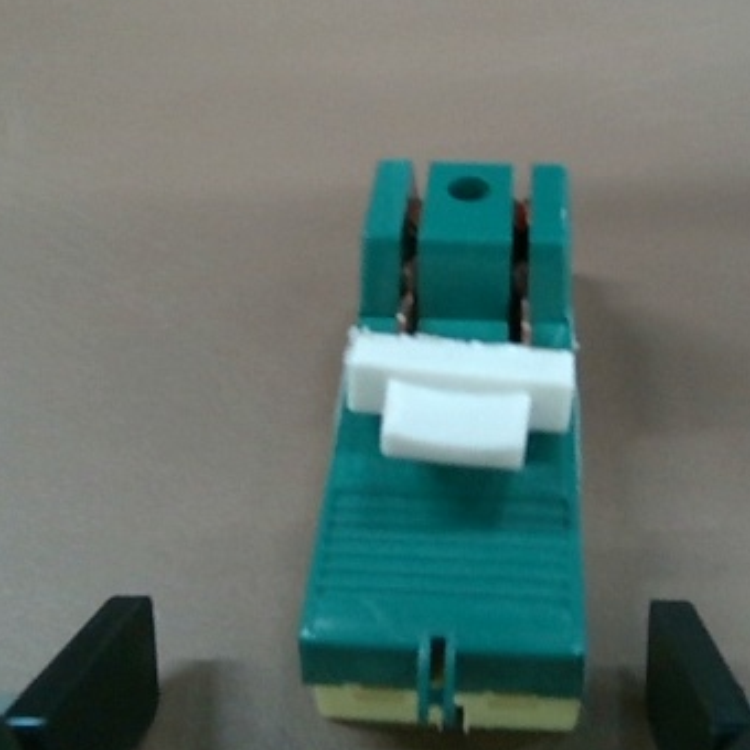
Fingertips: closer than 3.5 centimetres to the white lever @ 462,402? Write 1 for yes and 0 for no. 0
